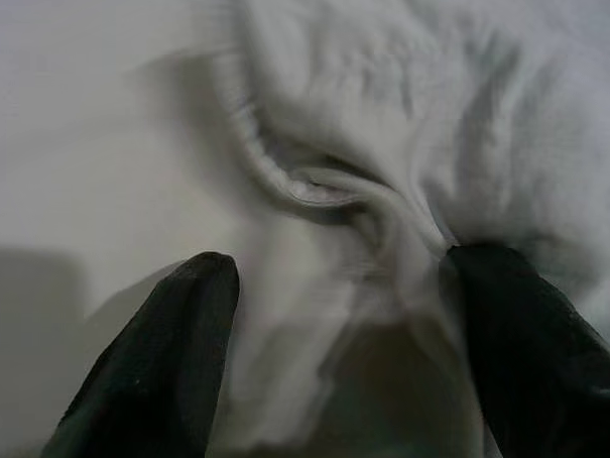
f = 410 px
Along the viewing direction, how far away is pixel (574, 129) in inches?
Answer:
Somewhere near 3.2 inches.
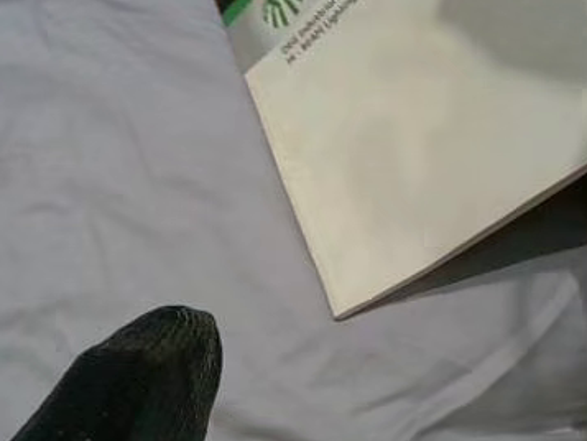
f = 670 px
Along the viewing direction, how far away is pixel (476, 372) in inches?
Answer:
Somewhere near 10.1 inches.
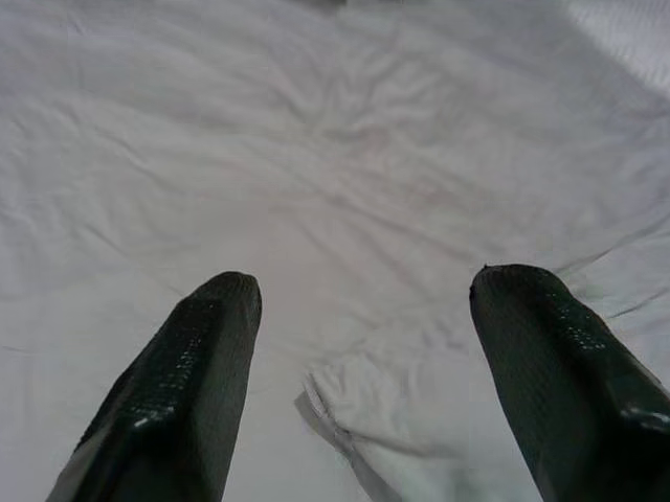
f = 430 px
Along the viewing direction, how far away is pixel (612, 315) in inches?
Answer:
Somewhere near 12.2 inches.
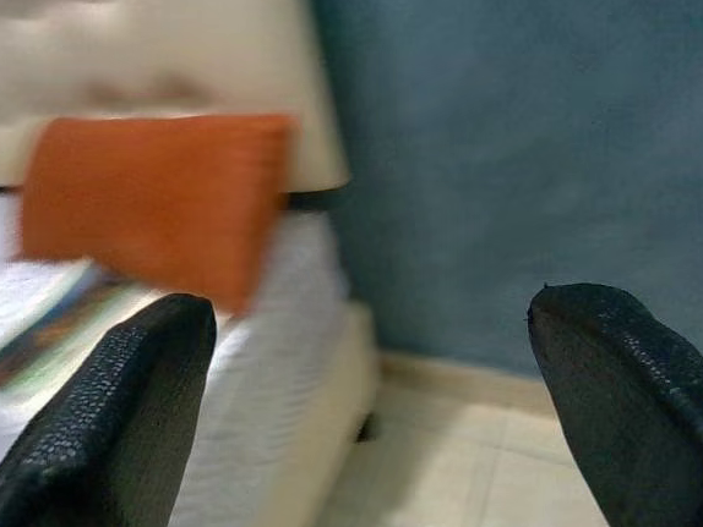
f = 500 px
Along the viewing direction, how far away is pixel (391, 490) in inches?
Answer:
Somewhere near 33.6 inches.
